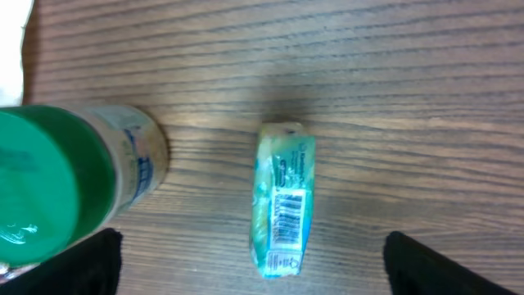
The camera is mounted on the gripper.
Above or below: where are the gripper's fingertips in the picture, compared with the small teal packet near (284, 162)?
below
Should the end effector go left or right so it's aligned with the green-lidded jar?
left
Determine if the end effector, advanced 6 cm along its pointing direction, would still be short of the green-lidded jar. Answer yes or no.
no
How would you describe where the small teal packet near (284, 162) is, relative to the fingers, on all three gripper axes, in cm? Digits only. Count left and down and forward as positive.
[-1.1, -1.4, 3.5]
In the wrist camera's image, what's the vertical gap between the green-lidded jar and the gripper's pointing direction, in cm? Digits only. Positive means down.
-2.3
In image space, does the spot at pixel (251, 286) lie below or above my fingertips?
below
